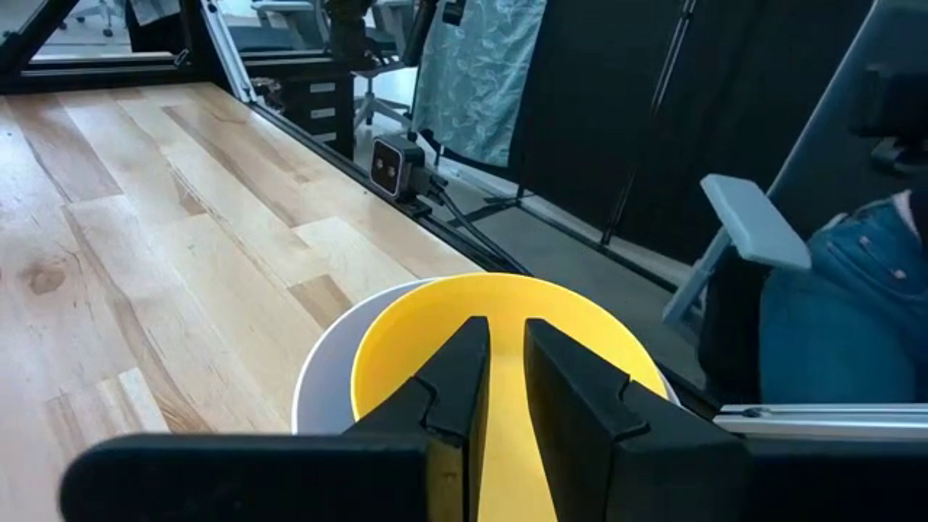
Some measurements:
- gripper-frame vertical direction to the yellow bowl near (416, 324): down
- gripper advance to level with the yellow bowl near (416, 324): 9 cm
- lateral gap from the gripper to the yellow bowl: left 3 cm
